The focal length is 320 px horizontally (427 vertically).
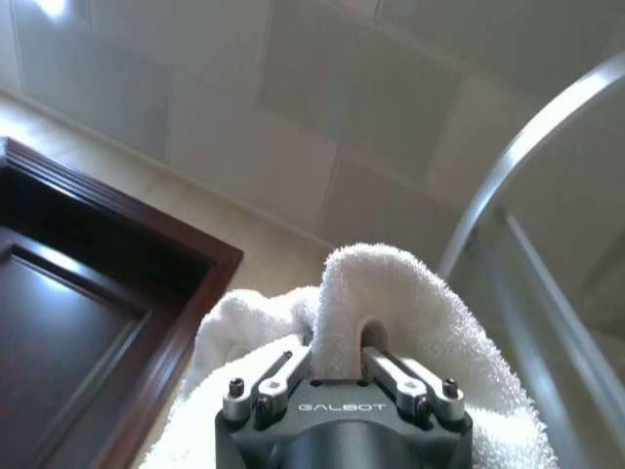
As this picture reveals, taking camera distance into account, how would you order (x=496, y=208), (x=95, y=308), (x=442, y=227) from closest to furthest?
(x=496, y=208) < (x=95, y=308) < (x=442, y=227)

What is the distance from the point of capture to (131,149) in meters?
1.19

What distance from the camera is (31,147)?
1040mm

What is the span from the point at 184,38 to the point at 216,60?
111 millimetres

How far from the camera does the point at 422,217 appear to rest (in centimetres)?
108.2

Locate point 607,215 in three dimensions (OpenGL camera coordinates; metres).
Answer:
(0.874, 0.047, -0.943)

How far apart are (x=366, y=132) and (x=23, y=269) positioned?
101.8 cm

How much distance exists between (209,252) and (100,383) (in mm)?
363

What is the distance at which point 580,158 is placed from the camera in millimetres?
903

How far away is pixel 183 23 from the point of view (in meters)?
1.00

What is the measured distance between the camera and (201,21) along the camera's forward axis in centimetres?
98.7

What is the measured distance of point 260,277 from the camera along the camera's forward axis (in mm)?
984

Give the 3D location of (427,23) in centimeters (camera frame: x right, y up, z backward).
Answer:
(31.2, 44.3, -88.1)

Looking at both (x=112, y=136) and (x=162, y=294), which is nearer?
(x=162, y=294)

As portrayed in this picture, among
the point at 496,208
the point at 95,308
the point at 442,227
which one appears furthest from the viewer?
the point at 442,227

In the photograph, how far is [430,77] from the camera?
0.93 m

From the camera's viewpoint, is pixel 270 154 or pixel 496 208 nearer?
pixel 496 208

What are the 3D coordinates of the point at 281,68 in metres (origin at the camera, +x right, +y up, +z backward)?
(-0.103, 0.396, -1.000)

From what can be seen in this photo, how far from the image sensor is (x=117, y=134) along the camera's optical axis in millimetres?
1174

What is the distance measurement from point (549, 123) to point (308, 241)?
0.77m

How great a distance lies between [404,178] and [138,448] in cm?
89.2

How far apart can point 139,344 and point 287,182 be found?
596mm

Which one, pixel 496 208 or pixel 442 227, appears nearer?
pixel 496 208
